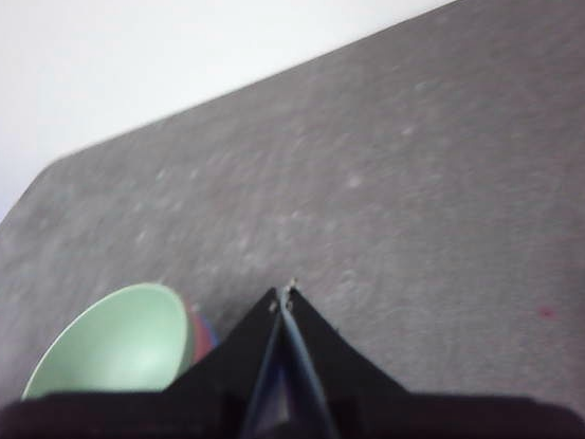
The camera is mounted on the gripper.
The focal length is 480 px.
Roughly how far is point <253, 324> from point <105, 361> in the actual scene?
35.6 cm
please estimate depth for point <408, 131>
53.0 cm
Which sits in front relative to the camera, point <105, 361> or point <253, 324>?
point <253, 324>
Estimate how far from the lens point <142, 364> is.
41.8 cm
